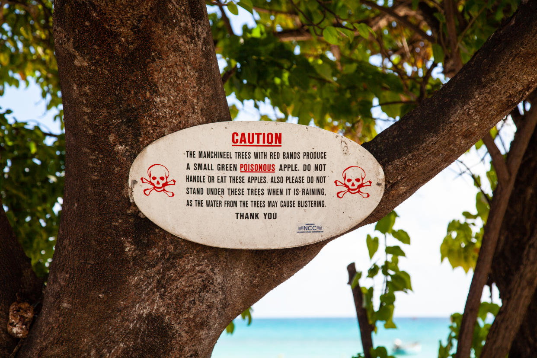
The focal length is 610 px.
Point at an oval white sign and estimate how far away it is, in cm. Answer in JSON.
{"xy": [255, 183], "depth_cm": 111.7}
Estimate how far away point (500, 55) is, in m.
1.081
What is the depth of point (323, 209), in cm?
112.5
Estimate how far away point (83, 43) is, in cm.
99.4
